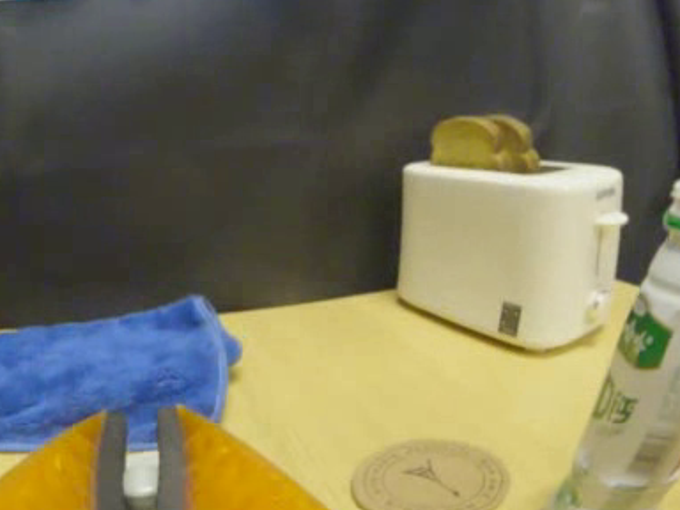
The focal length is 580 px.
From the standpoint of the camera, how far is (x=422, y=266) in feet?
1.89

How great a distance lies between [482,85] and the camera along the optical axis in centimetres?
65.4

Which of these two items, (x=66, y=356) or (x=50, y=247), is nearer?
(x=66, y=356)

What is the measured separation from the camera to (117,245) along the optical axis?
0.51 meters

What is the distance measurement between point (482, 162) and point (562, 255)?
0.13m

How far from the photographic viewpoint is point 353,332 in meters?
0.55

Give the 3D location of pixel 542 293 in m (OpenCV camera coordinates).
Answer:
(0.176, 0.042, 0.456)

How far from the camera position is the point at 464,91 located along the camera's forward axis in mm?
642

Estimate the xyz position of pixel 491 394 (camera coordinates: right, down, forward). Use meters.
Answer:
(0.126, 0.123, 0.419)

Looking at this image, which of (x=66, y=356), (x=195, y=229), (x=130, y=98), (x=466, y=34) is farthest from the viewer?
(x=466, y=34)

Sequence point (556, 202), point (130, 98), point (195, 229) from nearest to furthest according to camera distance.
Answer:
point (556, 202), point (130, 98), point (195, 229)

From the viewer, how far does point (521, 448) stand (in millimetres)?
341

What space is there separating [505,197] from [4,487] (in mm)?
437

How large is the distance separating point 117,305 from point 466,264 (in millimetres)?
341

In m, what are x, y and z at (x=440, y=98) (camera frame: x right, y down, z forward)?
(0.125, -0.196, 0.627)

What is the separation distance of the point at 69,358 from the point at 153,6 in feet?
1.24

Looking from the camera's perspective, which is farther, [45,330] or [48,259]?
[48,259]

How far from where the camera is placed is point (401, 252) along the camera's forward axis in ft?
2.03

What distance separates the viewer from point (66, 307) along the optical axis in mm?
504

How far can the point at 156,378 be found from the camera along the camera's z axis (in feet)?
1.25

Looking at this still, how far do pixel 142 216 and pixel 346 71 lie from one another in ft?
0.90

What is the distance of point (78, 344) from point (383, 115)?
15.96 inches
